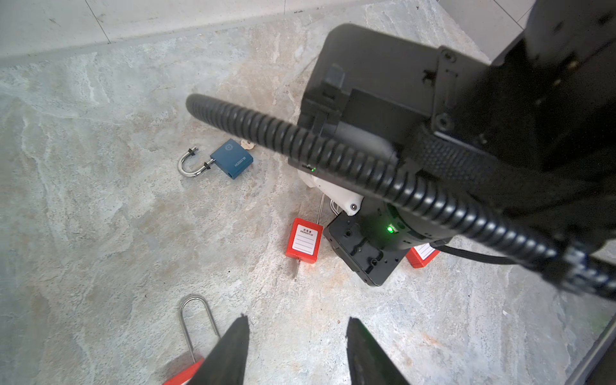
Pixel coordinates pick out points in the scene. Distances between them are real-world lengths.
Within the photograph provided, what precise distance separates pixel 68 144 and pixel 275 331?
1.137 feet

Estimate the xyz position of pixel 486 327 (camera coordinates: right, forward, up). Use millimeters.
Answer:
(261, 295, -158)

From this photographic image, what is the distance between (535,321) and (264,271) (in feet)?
1.30

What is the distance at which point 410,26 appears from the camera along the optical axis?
0.50m

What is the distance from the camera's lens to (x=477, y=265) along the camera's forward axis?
1.065 feet

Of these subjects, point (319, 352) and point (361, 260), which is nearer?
point (361, 260)

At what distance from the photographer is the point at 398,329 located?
0.900ft

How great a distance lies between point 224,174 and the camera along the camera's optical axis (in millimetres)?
303

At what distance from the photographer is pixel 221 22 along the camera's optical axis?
0.42m

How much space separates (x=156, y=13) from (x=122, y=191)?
0.997 ft

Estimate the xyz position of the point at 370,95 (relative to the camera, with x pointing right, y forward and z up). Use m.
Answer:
(0.029, 0.085, 0.040)

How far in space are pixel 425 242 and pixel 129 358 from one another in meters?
0.30

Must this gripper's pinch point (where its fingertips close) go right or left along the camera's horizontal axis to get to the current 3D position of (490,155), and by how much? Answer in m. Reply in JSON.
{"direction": "right", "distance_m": 0.077}

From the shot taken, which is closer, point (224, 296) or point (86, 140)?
point (224, 296)

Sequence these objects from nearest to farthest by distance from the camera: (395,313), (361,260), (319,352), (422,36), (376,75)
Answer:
(376,75)
(361,260)
(319,352)
(395,313)
(422,36)

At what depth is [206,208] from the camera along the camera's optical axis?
0.28m

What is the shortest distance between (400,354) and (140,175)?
39.4 centimetres

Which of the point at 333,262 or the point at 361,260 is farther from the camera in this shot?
the point at 333,262

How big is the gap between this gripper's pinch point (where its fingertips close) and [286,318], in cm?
17.9

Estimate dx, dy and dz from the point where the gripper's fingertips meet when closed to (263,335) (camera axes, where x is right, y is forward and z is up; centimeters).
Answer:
(-3.7, 15.2, -8.9)

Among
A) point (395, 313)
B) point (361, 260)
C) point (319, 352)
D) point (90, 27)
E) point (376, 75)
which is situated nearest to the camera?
point (376, 75)

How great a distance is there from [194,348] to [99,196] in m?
0.21

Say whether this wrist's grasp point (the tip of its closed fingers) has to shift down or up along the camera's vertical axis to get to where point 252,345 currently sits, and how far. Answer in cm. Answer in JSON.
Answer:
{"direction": "down", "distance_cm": 9.7}

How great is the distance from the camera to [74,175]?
0.27 metres

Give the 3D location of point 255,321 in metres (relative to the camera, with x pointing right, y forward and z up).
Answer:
(-0.048, 0.250, -0.127)

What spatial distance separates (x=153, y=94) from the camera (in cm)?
32.6

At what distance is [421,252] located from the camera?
29.3 centimetres
